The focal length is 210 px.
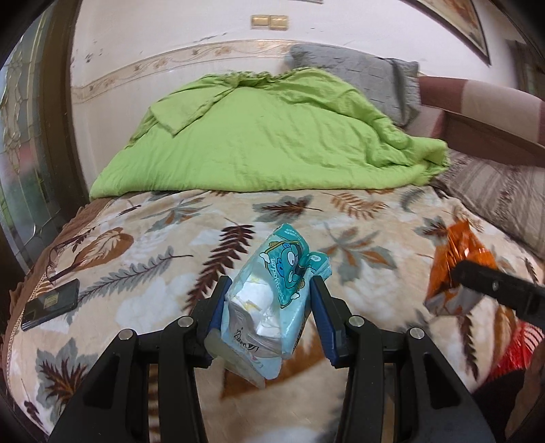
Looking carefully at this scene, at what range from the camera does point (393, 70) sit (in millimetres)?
675

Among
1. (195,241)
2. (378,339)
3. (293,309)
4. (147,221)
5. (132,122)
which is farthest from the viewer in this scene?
(132,122)

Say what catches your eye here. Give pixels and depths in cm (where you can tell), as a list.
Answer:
- grey quilted pillow [358, 78]: 69.2 cm
- rumpled lime green quilt [259, 136]: 58.7 cm
- dark rectangular phone [49, 303]

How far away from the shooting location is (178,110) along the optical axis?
1.832 ft

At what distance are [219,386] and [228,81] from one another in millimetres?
805

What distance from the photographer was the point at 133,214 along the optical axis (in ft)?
1.43

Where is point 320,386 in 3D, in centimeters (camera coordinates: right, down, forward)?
(4.5, 14.7, 14.9)

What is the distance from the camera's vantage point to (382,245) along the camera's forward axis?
0.34 meters

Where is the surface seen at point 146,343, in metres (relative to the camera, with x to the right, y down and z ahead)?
(-0.050, 0.046, 0.063)

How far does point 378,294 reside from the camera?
0.24 metres

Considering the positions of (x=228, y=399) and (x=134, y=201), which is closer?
(x=228, y=399)

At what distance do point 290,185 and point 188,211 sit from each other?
268 millimetres

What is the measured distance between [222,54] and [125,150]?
589 millimetres

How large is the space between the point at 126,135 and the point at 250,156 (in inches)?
29.34

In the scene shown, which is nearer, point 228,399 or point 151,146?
point 228,399

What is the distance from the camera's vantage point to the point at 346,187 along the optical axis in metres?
0.56

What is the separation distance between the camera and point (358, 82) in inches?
27.53

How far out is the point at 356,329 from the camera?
0.231 feet
